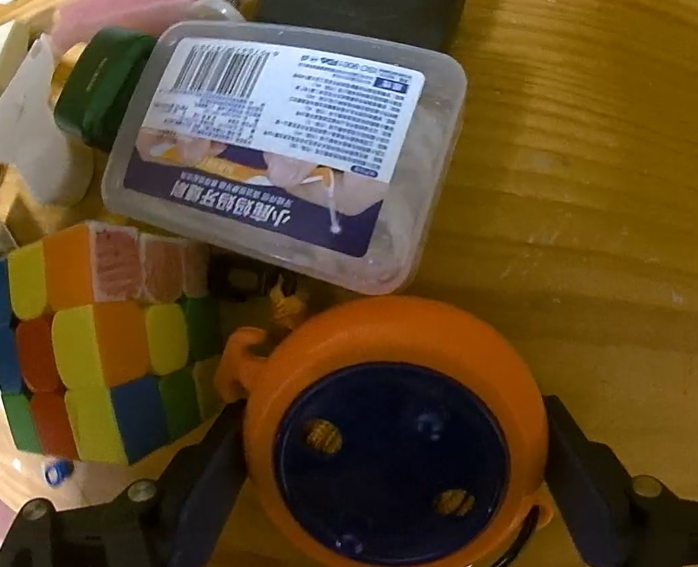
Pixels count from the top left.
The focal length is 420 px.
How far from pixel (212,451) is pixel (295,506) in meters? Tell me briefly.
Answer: Between pixel (295,506) and pixel (212,451), the distance is 0.024 metres.
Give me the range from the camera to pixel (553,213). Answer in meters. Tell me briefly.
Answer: From the viewpoint of this photo, pixel (553,213) is 0.110 metres away.
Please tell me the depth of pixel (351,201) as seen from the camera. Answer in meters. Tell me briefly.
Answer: Pixel (351,201) appears at a camera distance of 0.089 metres.
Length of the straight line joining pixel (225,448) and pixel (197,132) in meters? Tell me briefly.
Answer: Measured in 3D, the distance from pixel (225,448) to pixel (197,132) is 0.077 metres.
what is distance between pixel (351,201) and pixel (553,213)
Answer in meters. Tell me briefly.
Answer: Measured in 3D, the distance from pixel (351,201) to pixel (553,213) is 0.062 metres.
